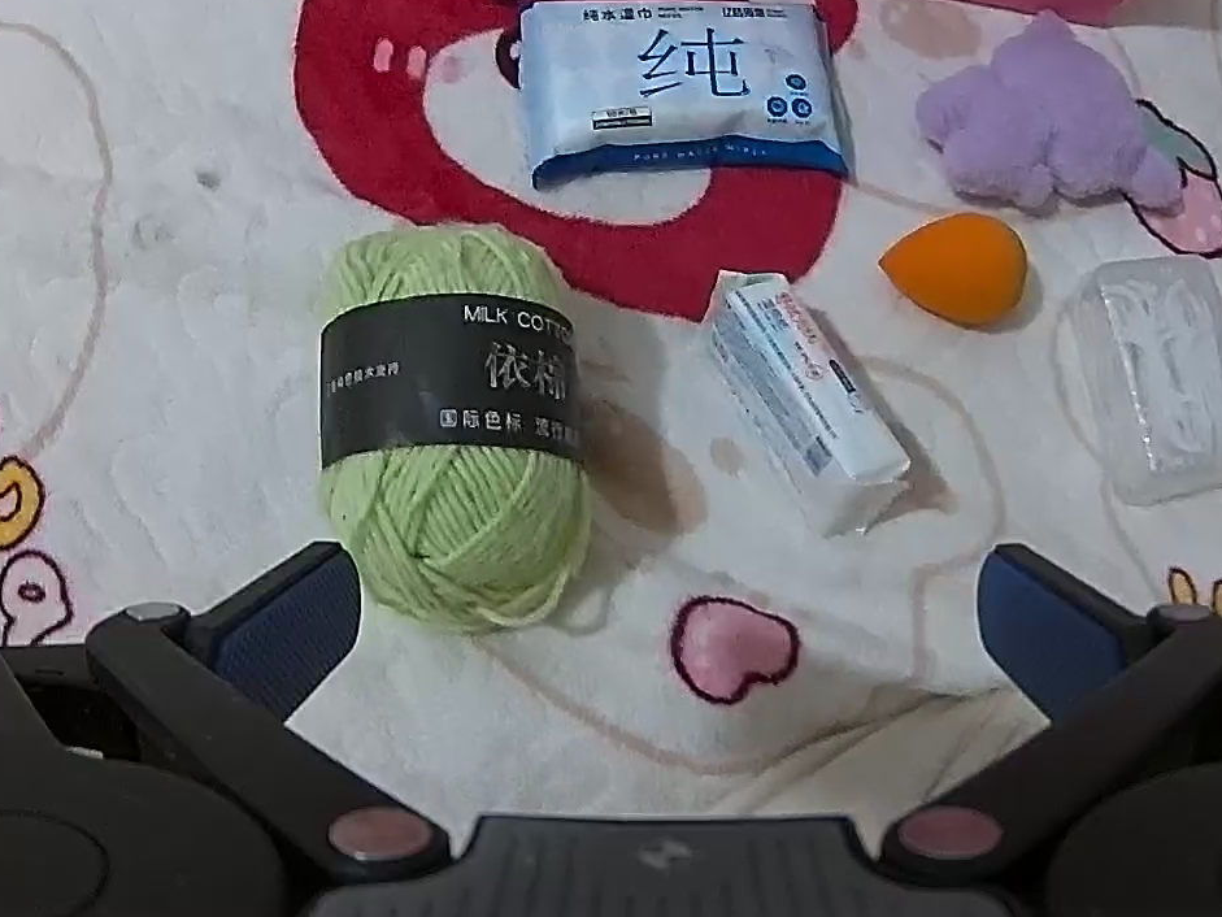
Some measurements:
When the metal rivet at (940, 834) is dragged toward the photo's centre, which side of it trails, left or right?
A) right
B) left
A
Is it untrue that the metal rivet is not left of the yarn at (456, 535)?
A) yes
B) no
B
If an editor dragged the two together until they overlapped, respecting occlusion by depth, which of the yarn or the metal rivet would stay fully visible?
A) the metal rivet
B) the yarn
A
